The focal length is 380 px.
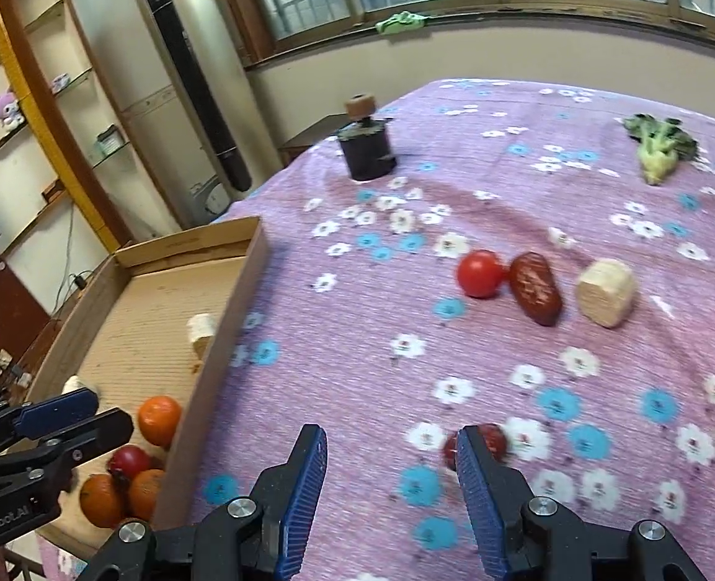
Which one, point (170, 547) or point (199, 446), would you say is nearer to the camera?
point (170, 547)

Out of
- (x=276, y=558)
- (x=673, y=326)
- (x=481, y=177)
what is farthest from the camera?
(x=481, y=177)

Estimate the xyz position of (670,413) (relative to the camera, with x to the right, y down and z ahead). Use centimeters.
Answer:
(16.0, 5.9, 14.0)

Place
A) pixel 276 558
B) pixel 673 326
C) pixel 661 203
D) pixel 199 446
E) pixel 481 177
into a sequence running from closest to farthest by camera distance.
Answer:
1. pixel 276 558
2. pixel 673 326
3. pixel 199 446
4. pixel 661 203
5. pixel 481 177

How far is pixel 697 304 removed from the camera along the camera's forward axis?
17.4 cm

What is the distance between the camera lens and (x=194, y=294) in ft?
1.116

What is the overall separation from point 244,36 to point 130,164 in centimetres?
90.6

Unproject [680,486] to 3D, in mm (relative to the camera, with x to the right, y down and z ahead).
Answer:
(150, 87, 112)

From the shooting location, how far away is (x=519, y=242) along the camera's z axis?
26.7cm

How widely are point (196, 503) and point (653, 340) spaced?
0.289m

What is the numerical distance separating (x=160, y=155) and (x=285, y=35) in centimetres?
95.9

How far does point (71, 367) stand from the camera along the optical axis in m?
0.300

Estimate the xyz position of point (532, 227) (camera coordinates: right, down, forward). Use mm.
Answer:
(127, -49, 258)

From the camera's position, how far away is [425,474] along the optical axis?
0.167 m

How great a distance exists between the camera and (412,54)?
1.295 metres

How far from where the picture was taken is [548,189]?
31.0 cm

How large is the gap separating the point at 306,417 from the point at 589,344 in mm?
171

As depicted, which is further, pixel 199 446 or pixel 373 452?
pixel 199 446

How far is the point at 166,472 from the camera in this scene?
0.560 ft

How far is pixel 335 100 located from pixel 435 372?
1.773 m

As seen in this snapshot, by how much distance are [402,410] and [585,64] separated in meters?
1.278

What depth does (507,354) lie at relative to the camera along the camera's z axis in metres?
0.204

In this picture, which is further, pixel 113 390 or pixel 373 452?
pixel 113 390
